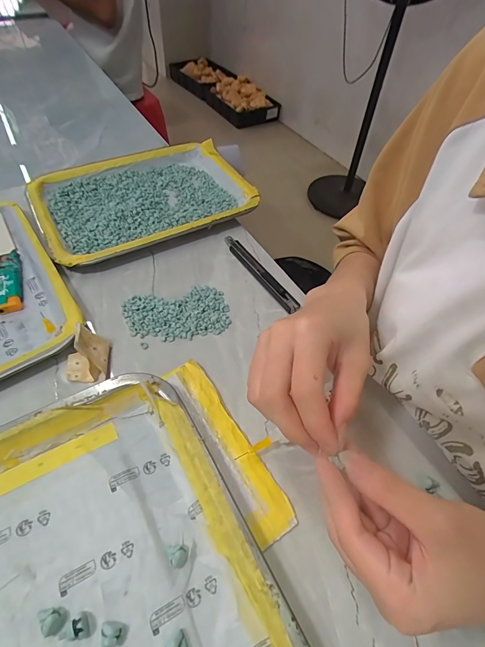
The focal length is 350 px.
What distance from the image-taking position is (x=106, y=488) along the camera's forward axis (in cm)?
25.1

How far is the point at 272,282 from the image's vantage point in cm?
38.3

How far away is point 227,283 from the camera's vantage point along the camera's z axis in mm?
391

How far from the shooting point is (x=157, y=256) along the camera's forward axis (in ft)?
1.379

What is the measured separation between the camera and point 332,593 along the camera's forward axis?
224 mm

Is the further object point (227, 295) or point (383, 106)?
point (383, 106)

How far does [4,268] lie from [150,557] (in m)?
0.329

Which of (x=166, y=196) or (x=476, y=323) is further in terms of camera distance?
(x=166, y=196)

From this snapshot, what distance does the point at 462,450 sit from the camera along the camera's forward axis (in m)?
0.228

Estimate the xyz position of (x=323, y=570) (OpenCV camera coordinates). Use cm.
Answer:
(5.4, 16.3, 23.2)

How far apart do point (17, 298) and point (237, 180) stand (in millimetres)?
317

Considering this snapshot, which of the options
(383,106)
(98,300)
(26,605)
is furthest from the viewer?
(383,106)

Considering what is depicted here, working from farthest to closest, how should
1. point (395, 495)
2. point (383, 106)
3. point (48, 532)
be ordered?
point (383, 106)
point (48, 532)
point (395, 495)

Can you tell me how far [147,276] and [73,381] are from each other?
0.142m

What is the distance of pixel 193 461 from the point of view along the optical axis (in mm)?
251

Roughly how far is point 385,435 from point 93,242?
14.61 inches

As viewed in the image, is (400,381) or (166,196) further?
(166,196)

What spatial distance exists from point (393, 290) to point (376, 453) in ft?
0.445

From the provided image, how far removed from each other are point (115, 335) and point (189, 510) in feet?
0.576

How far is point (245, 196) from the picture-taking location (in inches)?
18.90

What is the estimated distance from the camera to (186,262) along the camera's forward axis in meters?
0.417

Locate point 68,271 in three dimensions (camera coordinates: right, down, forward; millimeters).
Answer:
(-195, -58, 393)

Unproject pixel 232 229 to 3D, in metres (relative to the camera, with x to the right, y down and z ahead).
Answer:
(-0.013, -0.121, 0.453)
